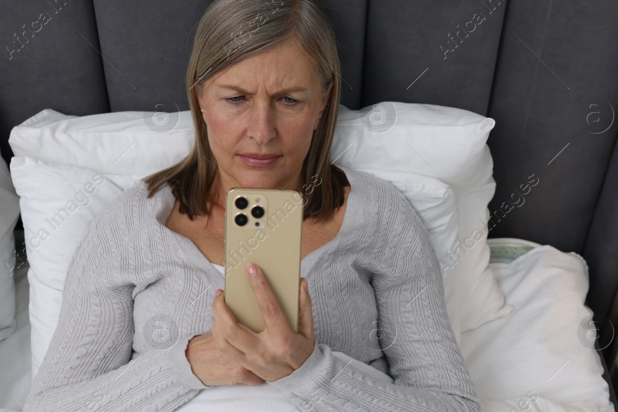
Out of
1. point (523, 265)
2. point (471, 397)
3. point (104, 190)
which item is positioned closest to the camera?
point (471, 397)

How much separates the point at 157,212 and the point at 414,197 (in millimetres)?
471

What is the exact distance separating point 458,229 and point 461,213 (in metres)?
0.03

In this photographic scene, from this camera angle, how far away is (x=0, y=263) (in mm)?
1279

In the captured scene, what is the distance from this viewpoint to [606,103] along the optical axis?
1.32 meters

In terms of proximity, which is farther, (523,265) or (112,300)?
(523,265)

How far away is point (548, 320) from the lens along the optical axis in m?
1.33

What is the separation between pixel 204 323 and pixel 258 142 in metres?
0.30

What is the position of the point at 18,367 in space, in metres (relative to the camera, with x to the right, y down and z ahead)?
(-0.57, 0.31, 1.25)

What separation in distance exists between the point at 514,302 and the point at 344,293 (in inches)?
19.2

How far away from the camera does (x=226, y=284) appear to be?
0.85 meters

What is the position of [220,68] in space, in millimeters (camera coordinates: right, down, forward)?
(-137, -213, 1021)

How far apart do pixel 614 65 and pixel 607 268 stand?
1.44ft

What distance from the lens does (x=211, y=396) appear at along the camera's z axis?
946 mm

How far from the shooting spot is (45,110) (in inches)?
51.3

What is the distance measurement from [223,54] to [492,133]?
0.63m

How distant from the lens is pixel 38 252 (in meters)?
1.21

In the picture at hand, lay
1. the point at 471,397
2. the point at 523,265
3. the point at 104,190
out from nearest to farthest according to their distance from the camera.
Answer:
the point at 471,397 → the point at 104,190 → the point at 523,265

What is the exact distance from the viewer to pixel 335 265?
3.56 feet

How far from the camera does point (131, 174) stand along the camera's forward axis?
4.14 ft

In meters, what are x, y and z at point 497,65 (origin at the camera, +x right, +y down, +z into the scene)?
(0.37, -0.28, 1.33)

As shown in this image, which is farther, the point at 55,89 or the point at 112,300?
the point at 55,89
